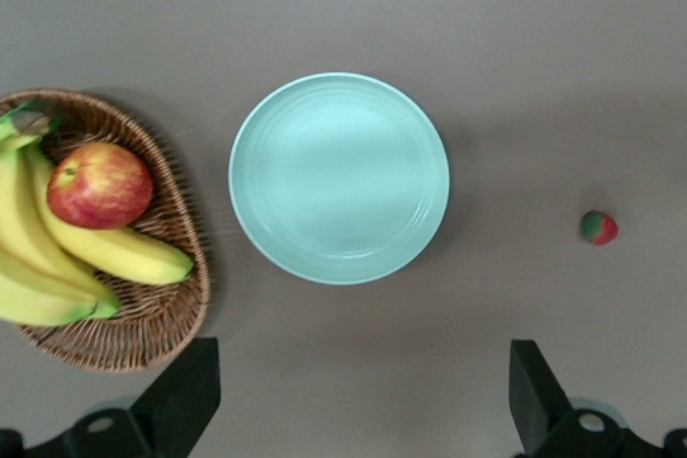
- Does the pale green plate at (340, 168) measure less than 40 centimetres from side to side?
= Yes
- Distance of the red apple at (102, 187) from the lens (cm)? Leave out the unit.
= 38.9
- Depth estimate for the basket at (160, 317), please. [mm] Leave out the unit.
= 491
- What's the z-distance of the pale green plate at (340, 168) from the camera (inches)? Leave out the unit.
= 18.1
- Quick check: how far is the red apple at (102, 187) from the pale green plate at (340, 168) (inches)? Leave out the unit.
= 7.7
